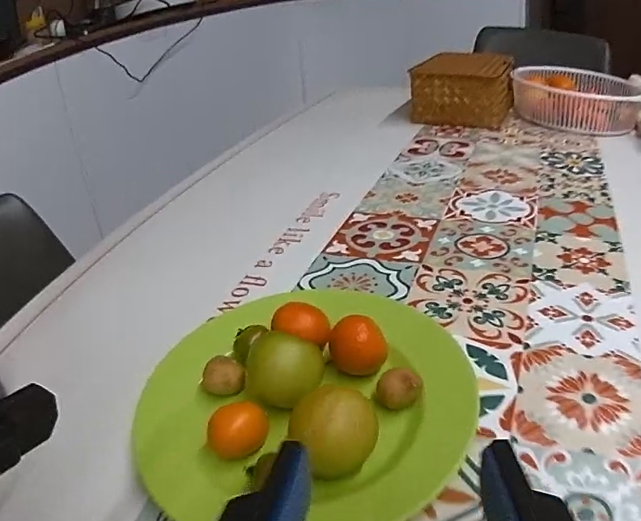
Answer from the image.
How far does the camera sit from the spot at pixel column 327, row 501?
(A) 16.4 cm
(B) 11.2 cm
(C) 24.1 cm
(C) 24.1 cm
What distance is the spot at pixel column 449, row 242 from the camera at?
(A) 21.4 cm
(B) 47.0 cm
(B) 47.0 cm
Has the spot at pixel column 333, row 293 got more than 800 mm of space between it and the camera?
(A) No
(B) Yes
(A) No
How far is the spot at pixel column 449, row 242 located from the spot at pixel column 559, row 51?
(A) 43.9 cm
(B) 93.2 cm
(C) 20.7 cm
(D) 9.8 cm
(B) 93.2 cm
